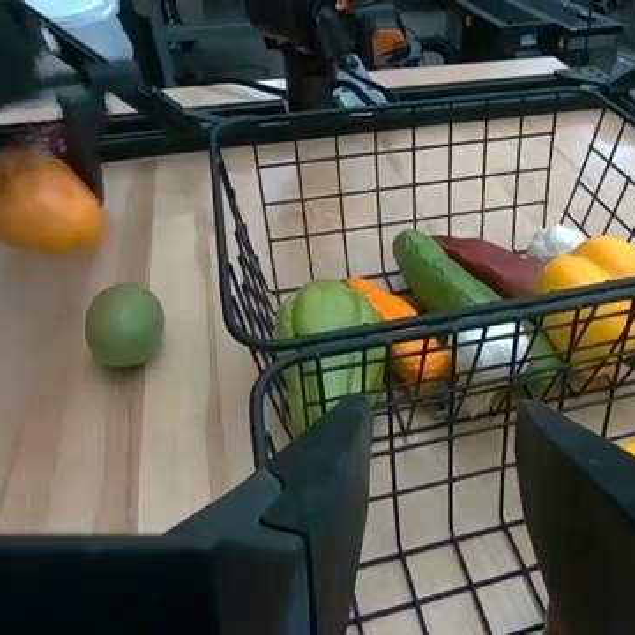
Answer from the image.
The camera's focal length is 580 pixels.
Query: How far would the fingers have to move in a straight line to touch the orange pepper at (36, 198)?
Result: 36.4 cm
